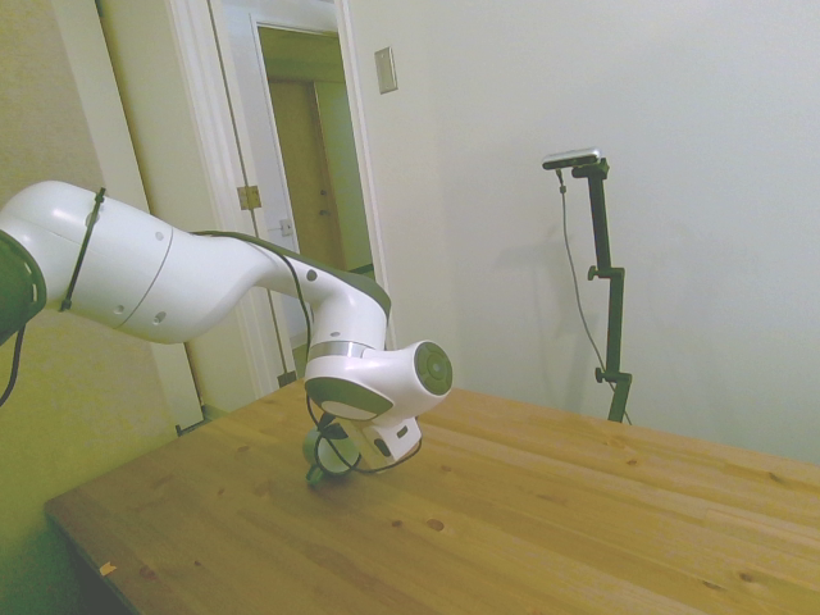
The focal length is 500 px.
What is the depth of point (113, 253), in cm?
40.8
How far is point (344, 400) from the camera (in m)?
0.585
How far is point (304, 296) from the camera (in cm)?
63.1
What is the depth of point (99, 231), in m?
0.404
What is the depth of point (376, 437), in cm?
70.6
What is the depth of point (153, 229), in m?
0.438
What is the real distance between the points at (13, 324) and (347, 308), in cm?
34.1
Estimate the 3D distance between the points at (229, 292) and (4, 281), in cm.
17.8
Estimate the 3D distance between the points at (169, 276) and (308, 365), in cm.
21.6
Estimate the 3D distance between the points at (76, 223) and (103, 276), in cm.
4.4
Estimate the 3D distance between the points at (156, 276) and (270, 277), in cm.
14.6
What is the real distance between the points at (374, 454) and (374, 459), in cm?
1.1
